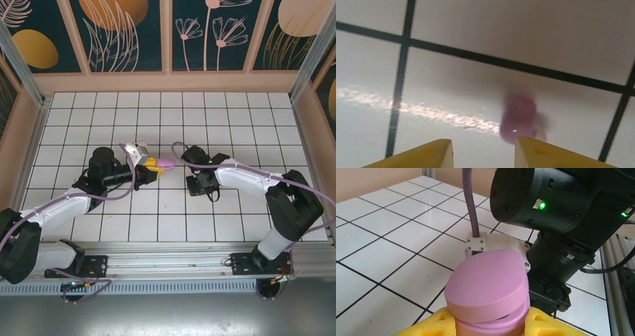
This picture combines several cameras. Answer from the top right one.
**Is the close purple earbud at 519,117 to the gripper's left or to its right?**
right

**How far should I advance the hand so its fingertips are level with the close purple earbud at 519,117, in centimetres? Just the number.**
2.8

